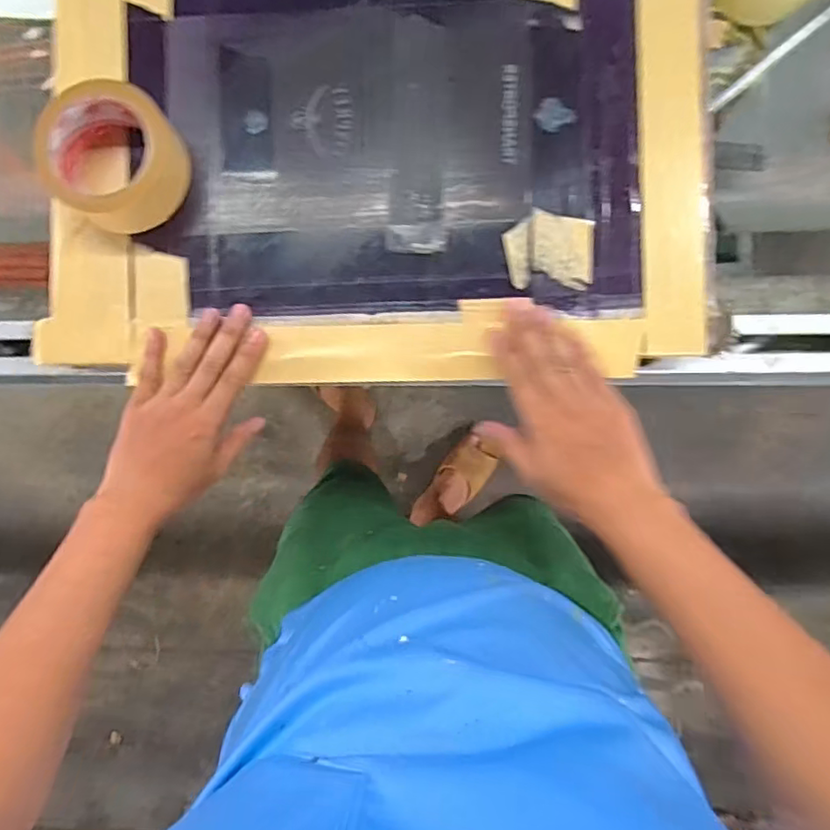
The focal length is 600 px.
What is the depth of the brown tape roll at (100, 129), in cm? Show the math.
Edge pixels: (34, 162), (191, 162)
Actual size ~ 12.7 cm
Size in the image = 191 - 34 = 157 px
Distance = focal length * actual size / size in the image = 600 * 12.7 / 157 = 48.5 cm
